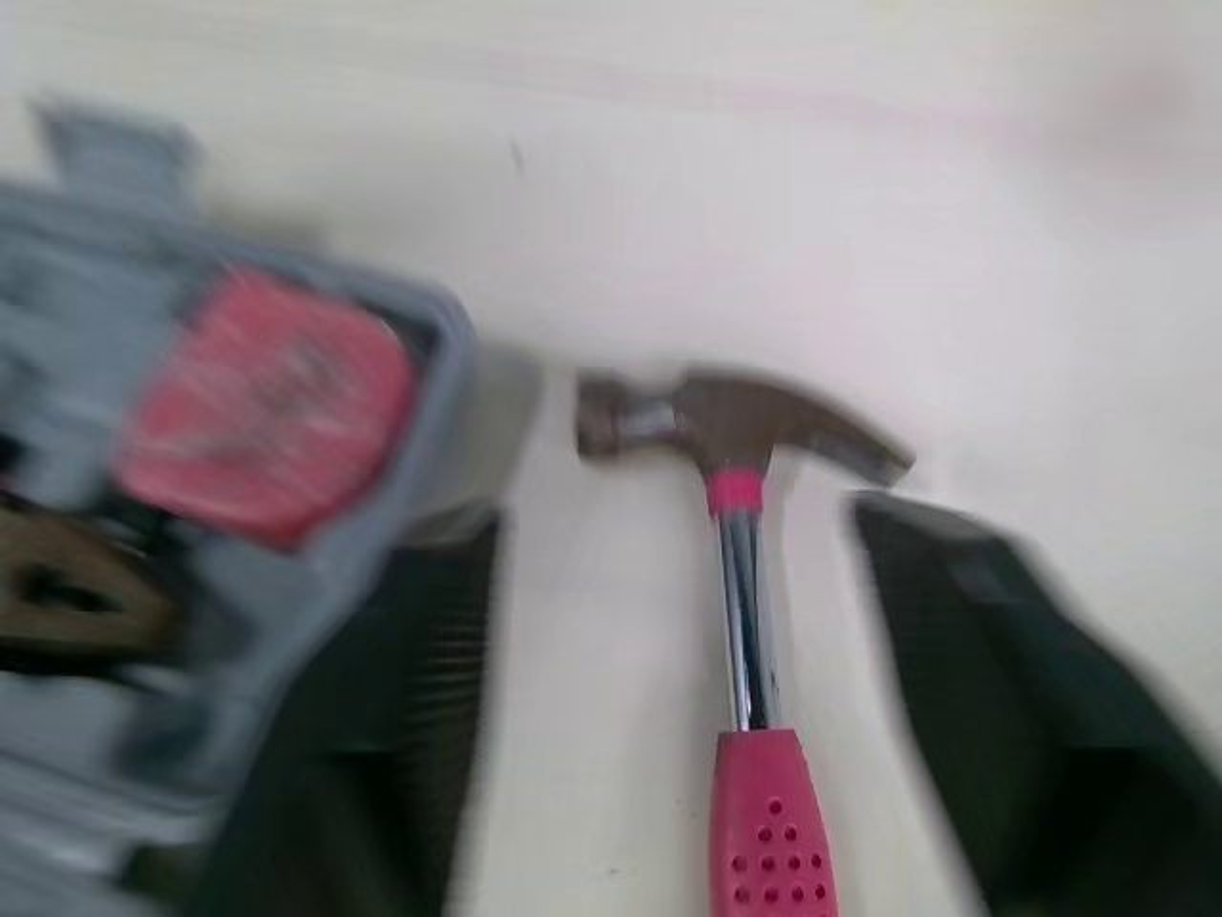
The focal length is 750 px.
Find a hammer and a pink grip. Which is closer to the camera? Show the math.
Hammer: pixel (722, 421), depth ≈ 16.7 cm
Pink grip: pixel (770, 860), depth ≈ 12.8 cm
Depths: 12.8 < 16.7
Answer: pink grip
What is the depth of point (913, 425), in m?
0.174
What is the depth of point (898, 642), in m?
0.089
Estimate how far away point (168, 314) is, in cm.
17.5
